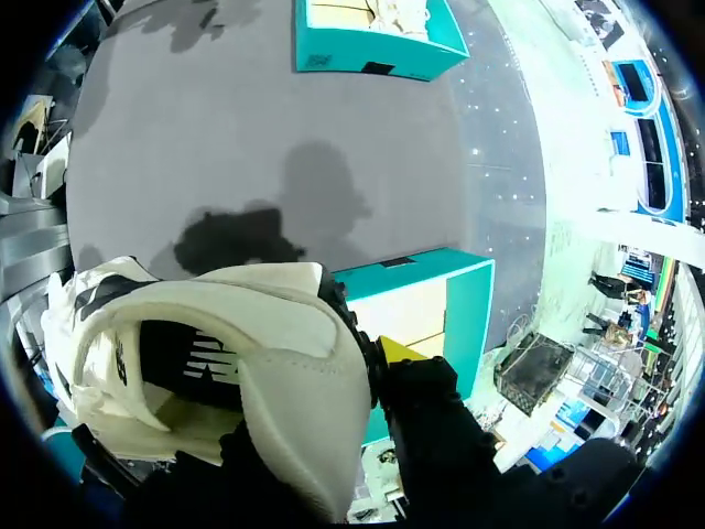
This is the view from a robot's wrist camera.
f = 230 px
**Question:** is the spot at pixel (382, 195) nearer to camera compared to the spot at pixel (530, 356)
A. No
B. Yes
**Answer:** B

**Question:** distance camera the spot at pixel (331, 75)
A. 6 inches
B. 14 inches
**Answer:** B

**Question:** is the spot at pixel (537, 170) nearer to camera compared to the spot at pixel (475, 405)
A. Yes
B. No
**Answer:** A

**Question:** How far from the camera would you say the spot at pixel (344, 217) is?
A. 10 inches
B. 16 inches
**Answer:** B

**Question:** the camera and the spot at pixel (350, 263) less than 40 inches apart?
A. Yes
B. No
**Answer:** A

